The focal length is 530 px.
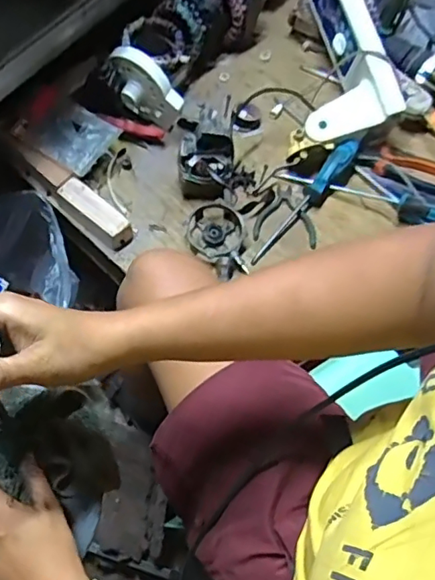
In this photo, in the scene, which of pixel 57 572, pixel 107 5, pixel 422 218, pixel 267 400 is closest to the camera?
pixel 57 572

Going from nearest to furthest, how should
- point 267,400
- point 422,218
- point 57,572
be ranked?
point 57,572
point 267,400
point 422,218

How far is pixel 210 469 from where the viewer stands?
0.493 meters

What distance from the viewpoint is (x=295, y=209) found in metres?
0.903

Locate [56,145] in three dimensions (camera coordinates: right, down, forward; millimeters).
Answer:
(-258, -216, 855)

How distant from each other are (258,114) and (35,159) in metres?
0.385

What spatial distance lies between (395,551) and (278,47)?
0.999m

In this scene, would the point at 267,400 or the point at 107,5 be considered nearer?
the point at 267,400

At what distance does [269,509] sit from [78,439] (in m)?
0.182

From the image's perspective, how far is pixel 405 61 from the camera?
106.0cm

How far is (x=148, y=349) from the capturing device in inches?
14.12

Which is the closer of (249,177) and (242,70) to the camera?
(249,177)

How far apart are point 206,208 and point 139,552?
22.99 inches

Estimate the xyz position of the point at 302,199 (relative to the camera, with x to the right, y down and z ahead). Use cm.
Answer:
(12.2, -12.8, 91.4)

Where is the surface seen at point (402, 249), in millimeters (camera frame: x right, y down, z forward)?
(112, -19, 372)

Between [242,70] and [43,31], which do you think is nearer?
[43,31]

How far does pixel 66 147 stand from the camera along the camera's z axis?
852 mm

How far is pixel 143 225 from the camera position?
33.95 inches

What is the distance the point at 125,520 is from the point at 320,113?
2.424 ft

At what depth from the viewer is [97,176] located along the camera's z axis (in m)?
0.896

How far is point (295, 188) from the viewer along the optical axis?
0.930 metres

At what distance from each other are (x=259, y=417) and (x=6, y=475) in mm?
235

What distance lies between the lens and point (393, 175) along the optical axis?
972 mm
